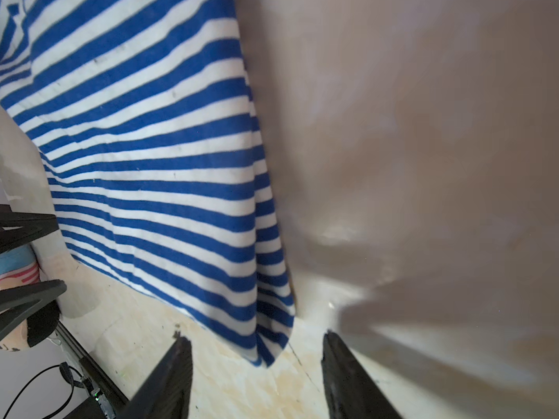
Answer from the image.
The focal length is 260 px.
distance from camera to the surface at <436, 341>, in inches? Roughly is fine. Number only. 3
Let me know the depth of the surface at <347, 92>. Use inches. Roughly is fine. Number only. 3
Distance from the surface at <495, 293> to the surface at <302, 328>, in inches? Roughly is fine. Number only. 3
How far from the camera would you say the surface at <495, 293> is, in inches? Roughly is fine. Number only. 3
